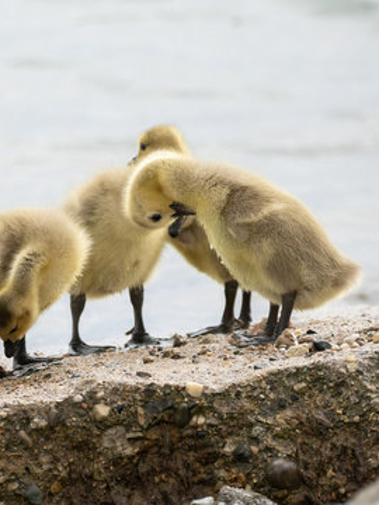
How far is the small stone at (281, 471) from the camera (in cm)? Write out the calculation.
Opposite edges: (265, 473), (300, 473)
Actual size ~ 12.7 cm
Size in pixels = 300 - 265 = 35 px
Focal length ~ 2460 px
Distance = focal length * actual size / size in pixels = 2460 * 12.7 / 35 = 892.6 cm
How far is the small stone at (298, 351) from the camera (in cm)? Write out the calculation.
Opposite edges: (285, 352), (309, 350)
Actual size ~ 10.0 cm
Size in pixels = sqrt((309 - 285)**2 + (352 - 350)**2) = 24 px
Distance = focal length * actual size / size in pixels = 2460 * 10.0 / 24 = 1025.0 cm
